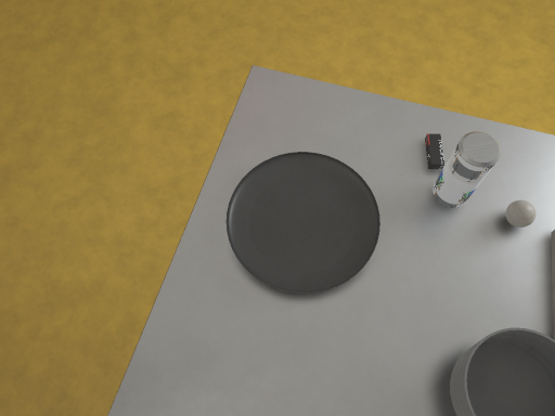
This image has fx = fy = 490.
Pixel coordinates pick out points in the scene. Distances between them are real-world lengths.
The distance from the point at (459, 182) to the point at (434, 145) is 11.7 centimetres.
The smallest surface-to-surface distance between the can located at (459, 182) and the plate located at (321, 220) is 9.1 centimetres.
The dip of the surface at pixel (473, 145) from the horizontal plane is 0°.
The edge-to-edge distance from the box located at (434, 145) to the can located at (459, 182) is 1.5 centimetres.
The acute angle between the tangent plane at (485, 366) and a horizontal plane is 0°.
